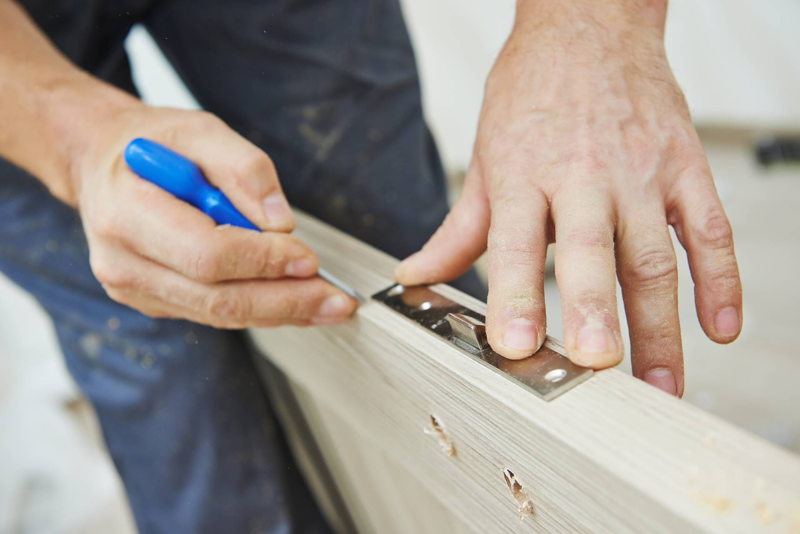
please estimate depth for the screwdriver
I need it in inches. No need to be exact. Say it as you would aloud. thirteen inches
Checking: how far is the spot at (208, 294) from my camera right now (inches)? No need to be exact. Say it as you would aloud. thirteen inches
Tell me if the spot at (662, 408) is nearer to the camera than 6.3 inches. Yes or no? no
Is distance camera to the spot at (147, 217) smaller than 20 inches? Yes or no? yes
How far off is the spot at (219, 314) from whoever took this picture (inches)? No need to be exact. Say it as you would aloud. fourteen inches
